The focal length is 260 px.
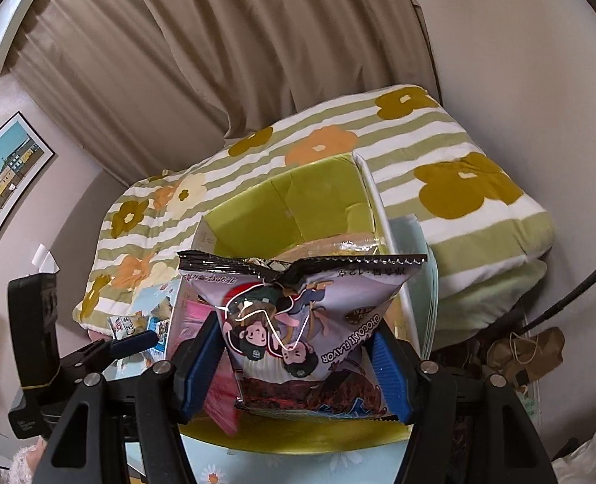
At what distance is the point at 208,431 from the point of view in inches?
6.44

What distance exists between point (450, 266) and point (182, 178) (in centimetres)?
136.3

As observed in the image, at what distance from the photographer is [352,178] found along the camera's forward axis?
32.6cm

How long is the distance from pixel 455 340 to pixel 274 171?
32.31 inches

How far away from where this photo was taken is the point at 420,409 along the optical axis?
6.1cm

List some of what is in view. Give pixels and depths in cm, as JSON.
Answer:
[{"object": "lilac chocolate packet", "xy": [305, 325], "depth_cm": 9.4}]

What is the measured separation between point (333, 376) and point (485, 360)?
701mm

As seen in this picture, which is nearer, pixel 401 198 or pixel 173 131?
pixel 401 198

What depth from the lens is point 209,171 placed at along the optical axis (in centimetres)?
119.5

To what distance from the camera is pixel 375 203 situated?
0.777ft

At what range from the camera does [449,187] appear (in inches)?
19.65

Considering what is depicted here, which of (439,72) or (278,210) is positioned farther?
(439,72)

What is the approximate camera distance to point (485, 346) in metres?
0.521

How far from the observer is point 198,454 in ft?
0.874

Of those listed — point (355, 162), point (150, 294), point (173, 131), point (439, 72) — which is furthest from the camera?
point (173, 131)

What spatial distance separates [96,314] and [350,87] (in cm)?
160.5

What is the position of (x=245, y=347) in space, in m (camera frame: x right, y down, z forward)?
(-0.021, 0.043, 0.095)

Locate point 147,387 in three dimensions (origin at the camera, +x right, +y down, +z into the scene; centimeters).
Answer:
(-4.9, 4.7, 6.2)
